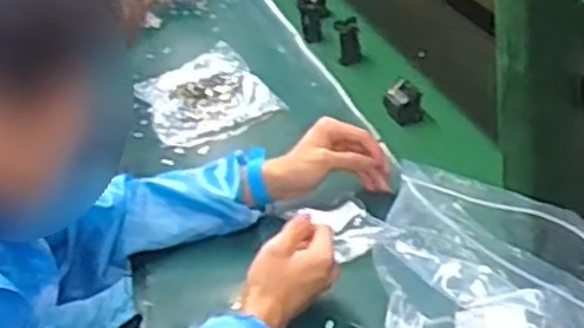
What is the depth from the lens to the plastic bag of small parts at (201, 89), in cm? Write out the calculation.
Edge pixels: (154, 132), (261, 79)
True size across the view ≈ 19.5 cm
Size in the image = √((261 - 154)² + (132 - 79)²) = 119 px
Focal length ≈ 830 px
Distance from the camera = focal length · true size / size in the image = 830 · 19.5 / 119 = 136.0 cm
